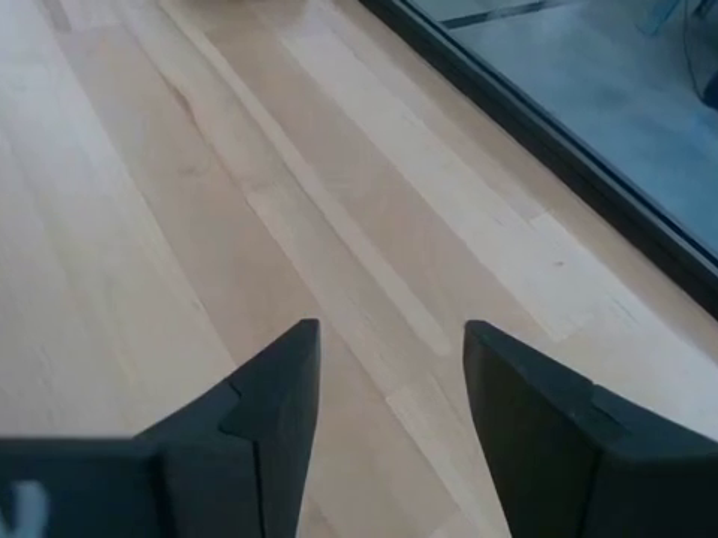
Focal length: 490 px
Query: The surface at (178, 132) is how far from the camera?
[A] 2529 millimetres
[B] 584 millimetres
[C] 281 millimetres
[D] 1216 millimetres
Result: [C] 281 millimetres
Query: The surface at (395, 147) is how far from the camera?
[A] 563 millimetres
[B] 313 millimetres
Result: [B] 313 millimetres
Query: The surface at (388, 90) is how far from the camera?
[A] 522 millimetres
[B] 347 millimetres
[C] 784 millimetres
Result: [B] 347 millimetres
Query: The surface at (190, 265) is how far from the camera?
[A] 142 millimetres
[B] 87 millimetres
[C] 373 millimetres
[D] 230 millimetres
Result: [D] 230 millimetres
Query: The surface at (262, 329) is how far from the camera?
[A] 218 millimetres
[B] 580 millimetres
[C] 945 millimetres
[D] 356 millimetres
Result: [A] 218 millimetres
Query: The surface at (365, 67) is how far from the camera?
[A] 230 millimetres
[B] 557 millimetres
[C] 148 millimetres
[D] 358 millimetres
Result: [D] 358 millimetres
